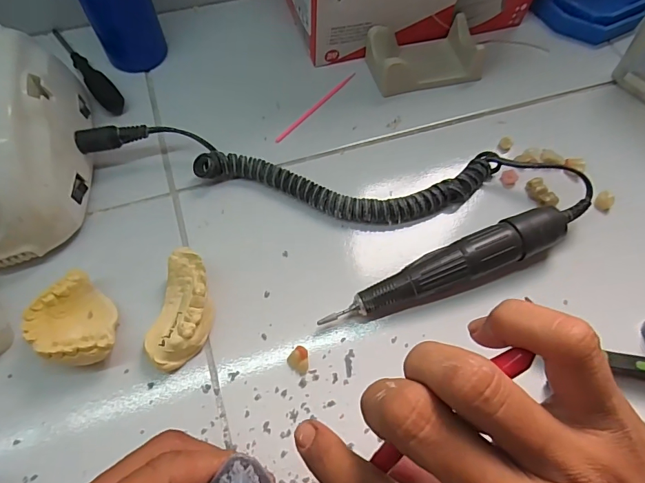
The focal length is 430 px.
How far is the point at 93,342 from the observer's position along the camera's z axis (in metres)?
0.244

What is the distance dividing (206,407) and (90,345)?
0.244 feet

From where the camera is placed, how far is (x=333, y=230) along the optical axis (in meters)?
0.303

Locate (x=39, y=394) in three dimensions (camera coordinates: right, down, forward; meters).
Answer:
(-0.168, 0.091, 0.257)

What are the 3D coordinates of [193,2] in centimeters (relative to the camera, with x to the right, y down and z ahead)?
(-11.8, -22.0, 39.7)

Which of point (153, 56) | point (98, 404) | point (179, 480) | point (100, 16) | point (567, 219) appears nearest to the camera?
point (179, 480)

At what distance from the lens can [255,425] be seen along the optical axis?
0.824 feet

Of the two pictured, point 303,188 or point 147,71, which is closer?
point 303,188

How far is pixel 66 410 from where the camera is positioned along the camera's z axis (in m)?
0.255

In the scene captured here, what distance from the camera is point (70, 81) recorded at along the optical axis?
0.309 metres

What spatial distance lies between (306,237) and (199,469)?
15.8cm

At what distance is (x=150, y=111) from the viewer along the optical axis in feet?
1.137

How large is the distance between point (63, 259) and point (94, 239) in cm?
2.3

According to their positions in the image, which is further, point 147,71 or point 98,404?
point 147,71

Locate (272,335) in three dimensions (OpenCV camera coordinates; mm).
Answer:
(-32, 59, 273)

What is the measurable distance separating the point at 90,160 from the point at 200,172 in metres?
0.080

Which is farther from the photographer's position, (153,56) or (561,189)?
(153,56)

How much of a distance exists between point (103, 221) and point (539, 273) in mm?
304

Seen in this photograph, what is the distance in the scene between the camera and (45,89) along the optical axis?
0.275 metres

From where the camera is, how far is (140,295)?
0.912 ft

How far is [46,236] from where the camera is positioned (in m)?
0.274

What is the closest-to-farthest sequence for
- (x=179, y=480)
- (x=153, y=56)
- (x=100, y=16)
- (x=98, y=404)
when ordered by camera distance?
(x=179, y=480)
(x=98, y=404)
(x=100, y=16)
(x=153, y=56)

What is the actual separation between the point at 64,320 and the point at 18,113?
12.5 cm
